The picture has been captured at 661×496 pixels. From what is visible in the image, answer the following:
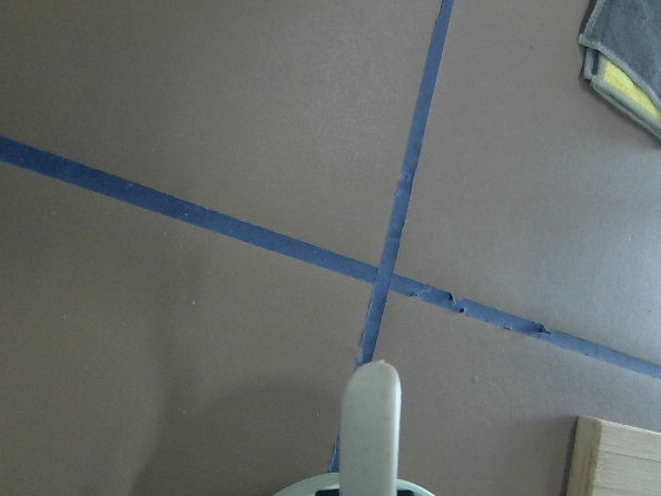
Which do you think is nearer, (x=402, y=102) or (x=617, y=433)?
(x=402, y=102)

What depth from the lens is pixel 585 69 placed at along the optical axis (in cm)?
37.5

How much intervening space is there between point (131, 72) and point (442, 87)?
0.180 m

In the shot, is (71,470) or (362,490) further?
(71,470)

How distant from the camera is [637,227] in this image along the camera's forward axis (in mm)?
396

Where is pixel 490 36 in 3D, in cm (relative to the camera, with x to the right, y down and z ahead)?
(10.4, -13.8, 33.7)

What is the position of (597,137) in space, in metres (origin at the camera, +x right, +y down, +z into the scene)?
(0.196, -0.082, 0.381)

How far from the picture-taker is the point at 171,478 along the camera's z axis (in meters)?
0.236

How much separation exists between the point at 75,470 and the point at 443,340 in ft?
0.658

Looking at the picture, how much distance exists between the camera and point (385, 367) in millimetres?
152

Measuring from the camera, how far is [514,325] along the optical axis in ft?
1.098

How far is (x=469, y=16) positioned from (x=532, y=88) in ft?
0.220

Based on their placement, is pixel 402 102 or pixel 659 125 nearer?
pixel 402 102

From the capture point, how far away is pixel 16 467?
209mm

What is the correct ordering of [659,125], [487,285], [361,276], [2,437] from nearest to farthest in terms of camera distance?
[2,437] → [361,276] → [487,285] → [659,125]

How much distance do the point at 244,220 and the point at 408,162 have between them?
10.7 centimetres

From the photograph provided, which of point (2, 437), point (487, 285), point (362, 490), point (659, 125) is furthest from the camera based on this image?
point (659, 125)

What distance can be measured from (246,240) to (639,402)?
0.325 meters

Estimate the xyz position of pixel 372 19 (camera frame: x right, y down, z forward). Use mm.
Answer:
(24, -131, 296)

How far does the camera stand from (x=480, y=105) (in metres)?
0.330

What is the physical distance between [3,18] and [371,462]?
0.226m

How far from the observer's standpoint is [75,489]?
218mm

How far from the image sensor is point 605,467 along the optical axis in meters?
0.344
